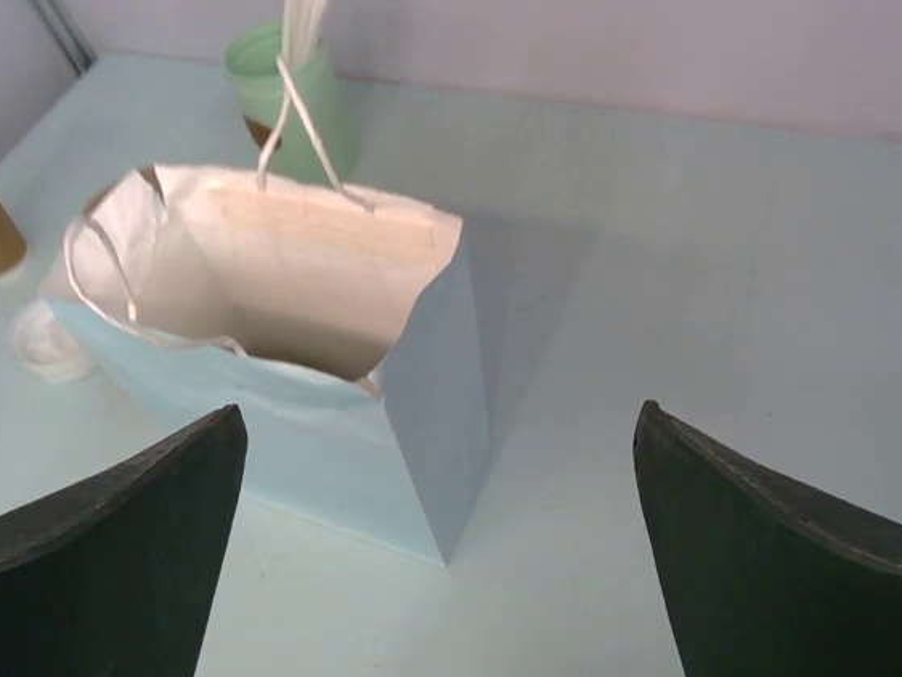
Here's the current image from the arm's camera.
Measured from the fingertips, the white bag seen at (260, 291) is 39.7cm away.
